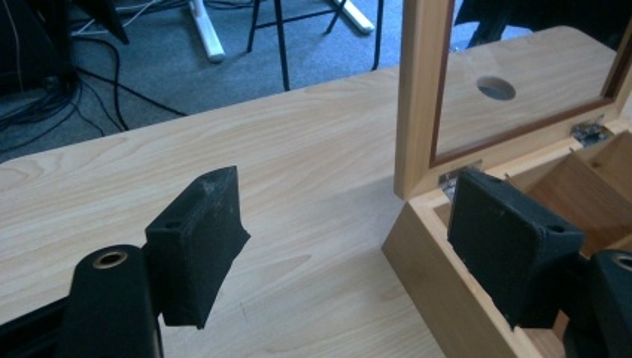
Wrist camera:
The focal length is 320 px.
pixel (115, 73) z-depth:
128 centimeters
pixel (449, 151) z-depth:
21 centimeters
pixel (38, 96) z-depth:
119 centimeters
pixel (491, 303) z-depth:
17 centimeters
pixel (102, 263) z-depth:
7 centimeters
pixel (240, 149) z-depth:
32 centimeters
